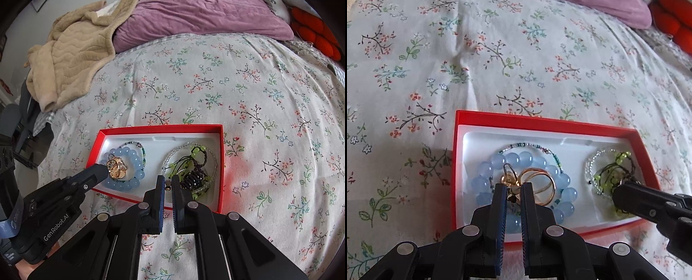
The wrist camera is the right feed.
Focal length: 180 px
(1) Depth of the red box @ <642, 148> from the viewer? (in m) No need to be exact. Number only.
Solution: 0.19
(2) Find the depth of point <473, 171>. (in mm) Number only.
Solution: 140
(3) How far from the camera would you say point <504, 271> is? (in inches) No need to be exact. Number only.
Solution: 5
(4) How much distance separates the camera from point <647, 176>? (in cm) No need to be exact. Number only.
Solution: 18
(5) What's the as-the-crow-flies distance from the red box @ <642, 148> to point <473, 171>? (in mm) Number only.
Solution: 162
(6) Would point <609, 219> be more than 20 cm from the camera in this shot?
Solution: no
